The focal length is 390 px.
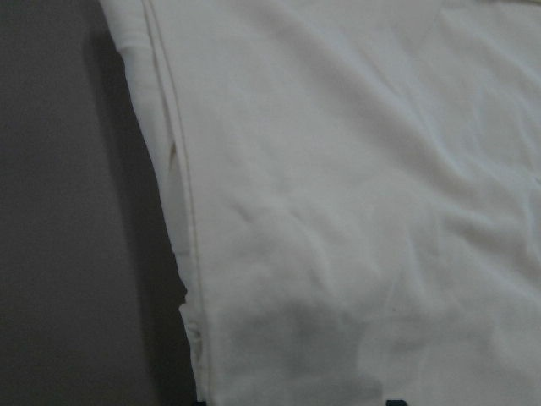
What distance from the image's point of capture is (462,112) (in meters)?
0.203

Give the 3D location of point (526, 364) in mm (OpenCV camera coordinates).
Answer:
(118, 73, 180)

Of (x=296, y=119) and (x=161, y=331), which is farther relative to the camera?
(x=296, y=119)

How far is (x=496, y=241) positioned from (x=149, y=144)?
6.51 inches

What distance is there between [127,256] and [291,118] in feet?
0.298

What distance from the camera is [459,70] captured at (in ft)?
0.685

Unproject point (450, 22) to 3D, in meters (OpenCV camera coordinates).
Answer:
(0.098, -0.100, 0.215)

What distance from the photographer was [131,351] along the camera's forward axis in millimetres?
147

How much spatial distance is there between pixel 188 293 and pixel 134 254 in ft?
0.095

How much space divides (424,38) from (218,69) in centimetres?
11.4

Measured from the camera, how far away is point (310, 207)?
164 millimetres

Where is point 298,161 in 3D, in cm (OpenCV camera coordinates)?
(1.2, -1.9, 17.1)

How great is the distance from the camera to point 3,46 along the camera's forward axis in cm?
15.7

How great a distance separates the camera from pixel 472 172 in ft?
0.634

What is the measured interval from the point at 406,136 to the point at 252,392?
5.20 inches

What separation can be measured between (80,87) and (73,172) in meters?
0.036

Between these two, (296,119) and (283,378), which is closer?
(283,378)

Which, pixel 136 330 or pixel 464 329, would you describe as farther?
pixel 464 329

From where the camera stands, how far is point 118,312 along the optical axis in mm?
149

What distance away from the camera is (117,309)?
149mm

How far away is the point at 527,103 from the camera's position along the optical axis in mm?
214
